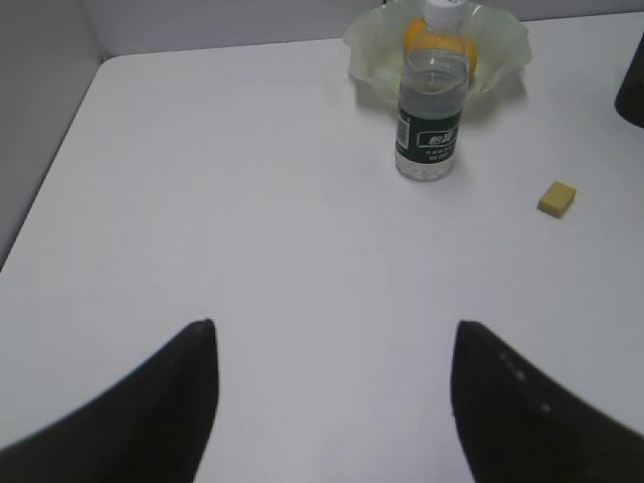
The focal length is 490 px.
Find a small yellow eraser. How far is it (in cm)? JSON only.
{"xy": [557, 198], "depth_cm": 45.0}
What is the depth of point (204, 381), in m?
0.11
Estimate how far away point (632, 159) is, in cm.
49.5
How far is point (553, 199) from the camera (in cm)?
45.0
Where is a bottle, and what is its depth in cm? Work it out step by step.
Pixel: (435, 75)
Opposite edges: (401, 86), (466, 92)
Size in the image = sqrt((466 - 401)^2 + (92 - 86)^2) = 65 px
Physical size: about 5.6 cm
Distance from the camera = focal length * physical size / size in the image = 490 * 5.6 / 65 = 42.2 cm
